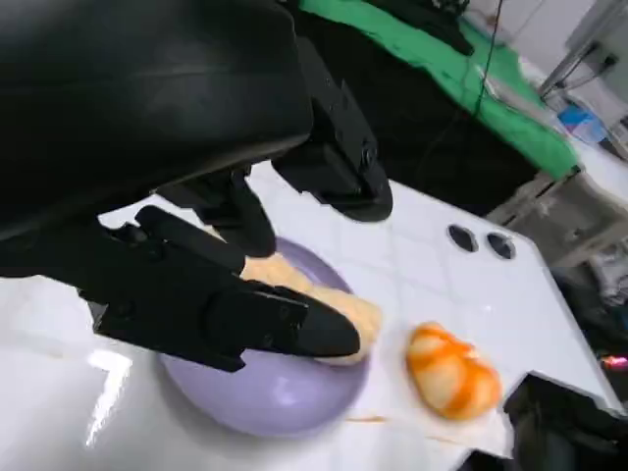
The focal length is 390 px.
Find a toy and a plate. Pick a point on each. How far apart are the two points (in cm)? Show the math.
Toy: pixel (451, 371), depth ≈ 37.0 cm
Plate: pixel (266, 393), depth ≈ 31.6 cm
Offset across the image ≈ 17.1 cm
Depth offset = 37.0 − 31.6 = 5.4 cm
Total distance = √(offset across the image² + depth offset²) = √(17.1² + 5.4²) = 17.9 cm
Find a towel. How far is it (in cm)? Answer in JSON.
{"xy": [361, 318], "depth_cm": 35.6}
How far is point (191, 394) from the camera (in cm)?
27.6
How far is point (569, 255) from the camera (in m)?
1.063
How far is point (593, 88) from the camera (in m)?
1.624
